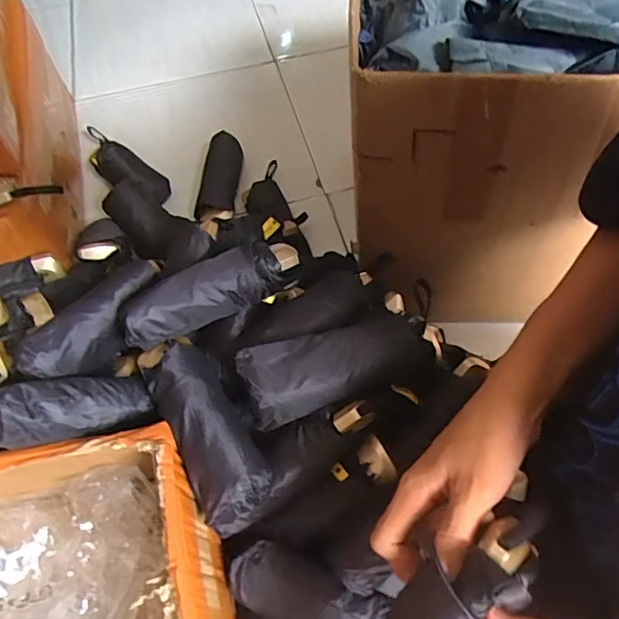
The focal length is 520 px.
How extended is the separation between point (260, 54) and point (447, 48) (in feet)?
2.276

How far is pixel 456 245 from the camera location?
0.561 m

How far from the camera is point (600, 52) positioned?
1.488 ft

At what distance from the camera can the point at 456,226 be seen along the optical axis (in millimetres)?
538

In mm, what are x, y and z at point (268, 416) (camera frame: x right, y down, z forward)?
(-32, 86, 410)

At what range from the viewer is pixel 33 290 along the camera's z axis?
59.3 centimetres

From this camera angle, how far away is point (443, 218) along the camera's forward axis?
53.2 centimetres

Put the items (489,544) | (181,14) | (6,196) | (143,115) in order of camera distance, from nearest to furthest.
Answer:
(489,544), (6,196), (143,115), (181,14)

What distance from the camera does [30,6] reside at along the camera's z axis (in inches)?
47.70

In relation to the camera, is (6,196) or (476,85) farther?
(6,196)

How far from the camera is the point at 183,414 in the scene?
1.396 ft

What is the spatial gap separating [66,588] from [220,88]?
863 mm

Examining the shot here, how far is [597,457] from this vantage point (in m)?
0.278

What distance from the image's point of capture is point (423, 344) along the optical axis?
0.437 metres

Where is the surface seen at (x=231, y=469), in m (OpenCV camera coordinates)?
(-0.060, 0.125, 0.399)

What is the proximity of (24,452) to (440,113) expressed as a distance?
1.436 feet

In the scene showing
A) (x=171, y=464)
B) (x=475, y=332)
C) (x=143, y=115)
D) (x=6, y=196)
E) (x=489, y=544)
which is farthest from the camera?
(x=143, y=115)

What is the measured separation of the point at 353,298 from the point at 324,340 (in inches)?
3.36

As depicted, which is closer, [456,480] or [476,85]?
[456,480]

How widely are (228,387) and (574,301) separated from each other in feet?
1.035

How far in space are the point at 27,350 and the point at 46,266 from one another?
19.2 cm

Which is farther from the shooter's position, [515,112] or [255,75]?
[255,75]

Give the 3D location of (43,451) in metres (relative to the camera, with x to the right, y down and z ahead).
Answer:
(-0.215, 0.117, 0.427)
